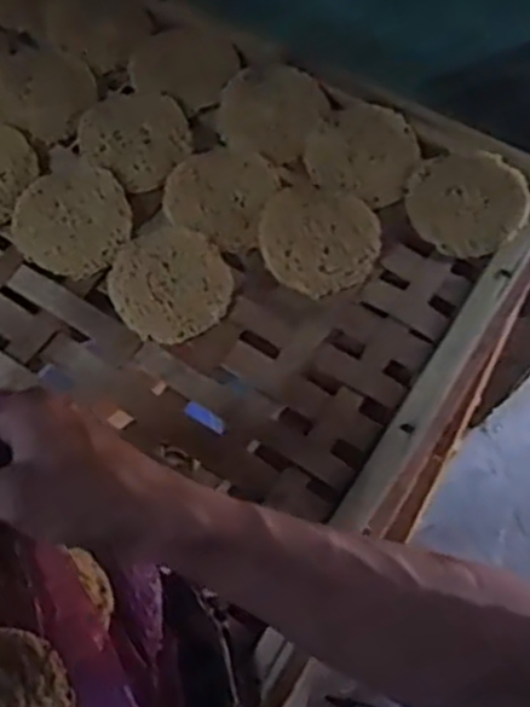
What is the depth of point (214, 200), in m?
0.59
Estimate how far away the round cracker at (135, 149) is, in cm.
61.4
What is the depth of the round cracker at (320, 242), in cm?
58.9
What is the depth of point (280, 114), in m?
0.62
